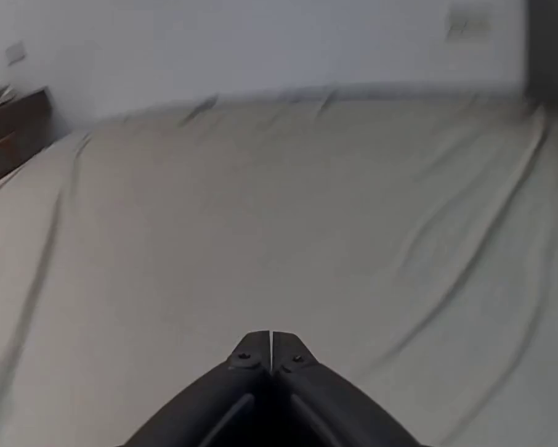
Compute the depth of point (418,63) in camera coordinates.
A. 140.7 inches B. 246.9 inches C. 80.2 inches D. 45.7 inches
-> D.
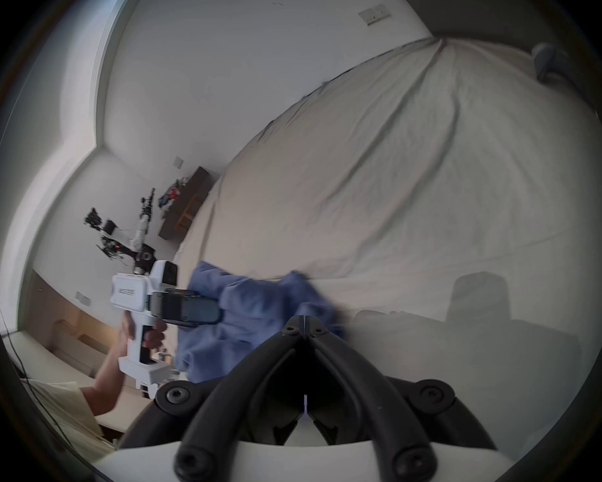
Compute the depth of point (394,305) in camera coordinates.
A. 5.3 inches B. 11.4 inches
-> A.
